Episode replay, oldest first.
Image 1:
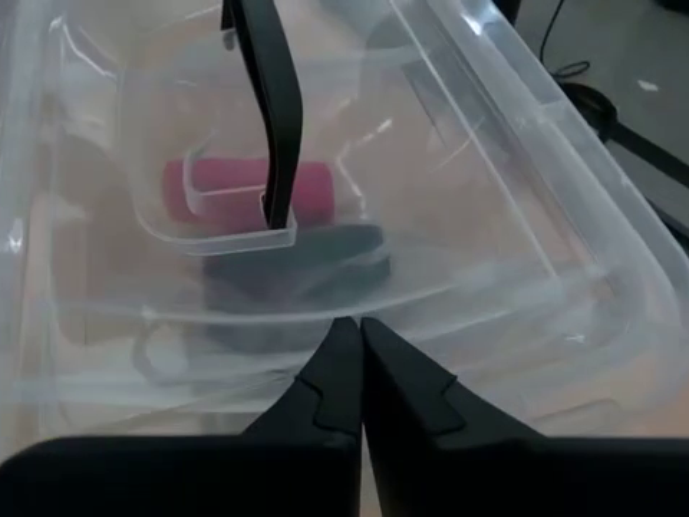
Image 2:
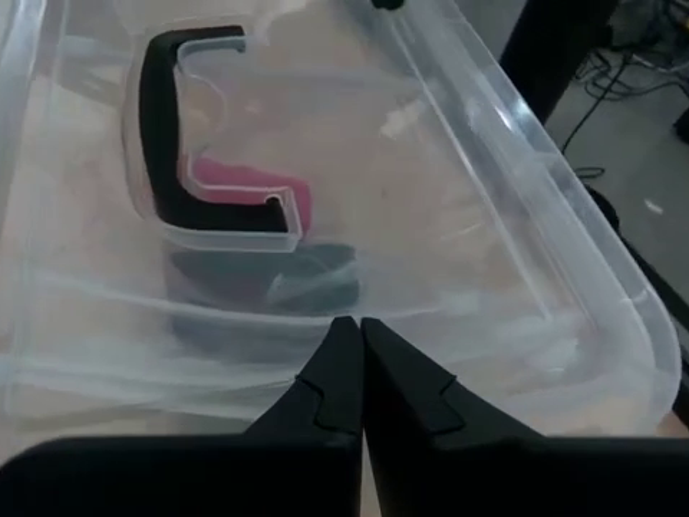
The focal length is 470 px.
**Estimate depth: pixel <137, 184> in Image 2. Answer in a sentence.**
The camera is separated from pixel <137, 184> in Image 2 by 12.3 in.

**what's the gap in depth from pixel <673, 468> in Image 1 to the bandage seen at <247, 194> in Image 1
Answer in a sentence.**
The depth gap between pixel <673, 468> in Image 1 and the farther bandage seen at <247, 194> in Image 1 is 10.4 in.

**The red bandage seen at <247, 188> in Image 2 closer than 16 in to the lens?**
Yes

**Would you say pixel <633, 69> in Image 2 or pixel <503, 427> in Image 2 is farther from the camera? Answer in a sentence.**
Between pixel <633, 69> in Image 2 and pixel <503, 427> in Image 2, the one lying at greater depth is pixel <633, 69> in Image 2.

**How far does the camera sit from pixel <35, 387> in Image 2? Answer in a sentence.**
The estimated depth of pixel <35, 387> in Image 2 from the camera is 9.1 in.

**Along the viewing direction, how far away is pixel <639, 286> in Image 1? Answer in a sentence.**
Pixel <639, 286> in Image 1 appears at a camera distance of 11.5 in.

